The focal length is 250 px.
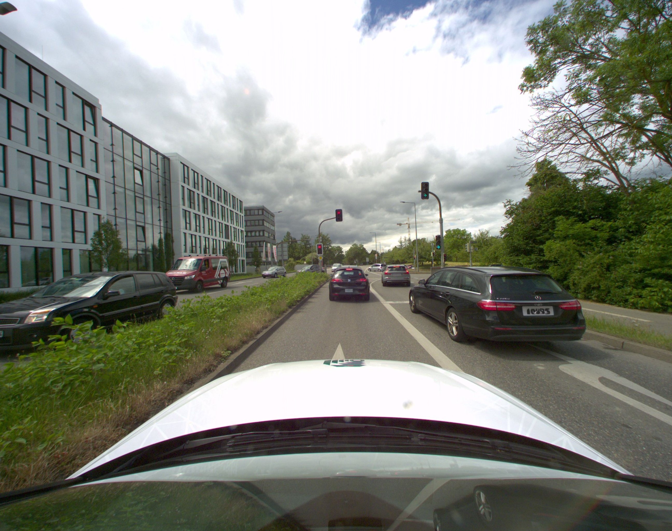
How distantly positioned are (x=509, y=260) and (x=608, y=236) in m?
5.37

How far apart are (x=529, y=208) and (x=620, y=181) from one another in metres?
4.13

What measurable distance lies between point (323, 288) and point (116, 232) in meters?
18.7

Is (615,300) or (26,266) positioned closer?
(615,300)

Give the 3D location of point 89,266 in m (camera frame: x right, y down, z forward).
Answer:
(-23.49, 0.23, 23.47)

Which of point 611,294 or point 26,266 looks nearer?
point 611,294

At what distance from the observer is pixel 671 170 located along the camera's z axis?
8.86 meters

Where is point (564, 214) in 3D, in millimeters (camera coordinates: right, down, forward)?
(11786, -2589, 13263)

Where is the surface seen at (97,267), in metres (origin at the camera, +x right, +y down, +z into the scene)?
(-19.31, 0.26, 19.98)

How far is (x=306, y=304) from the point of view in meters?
9.87

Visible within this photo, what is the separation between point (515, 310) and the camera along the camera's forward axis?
379cm

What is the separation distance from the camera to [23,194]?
18.7 m

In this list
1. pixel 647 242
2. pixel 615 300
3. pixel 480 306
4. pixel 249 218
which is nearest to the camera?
pixel 480 306

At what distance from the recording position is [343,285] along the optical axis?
33.7 feet

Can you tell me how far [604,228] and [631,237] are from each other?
323cm

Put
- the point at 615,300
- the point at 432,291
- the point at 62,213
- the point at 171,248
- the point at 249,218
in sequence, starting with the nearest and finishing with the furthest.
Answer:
the point at 432,291, the point at 615,300, the point at 62,213, the point at 171,248, the point at 249,218

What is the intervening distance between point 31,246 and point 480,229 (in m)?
64.0

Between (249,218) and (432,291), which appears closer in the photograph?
(432,291)

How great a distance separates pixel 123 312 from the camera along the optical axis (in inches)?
240

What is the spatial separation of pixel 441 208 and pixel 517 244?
481 centimetres

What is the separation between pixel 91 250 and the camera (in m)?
23.6

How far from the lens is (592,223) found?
12.3m

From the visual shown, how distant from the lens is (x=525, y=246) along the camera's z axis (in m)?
14.1
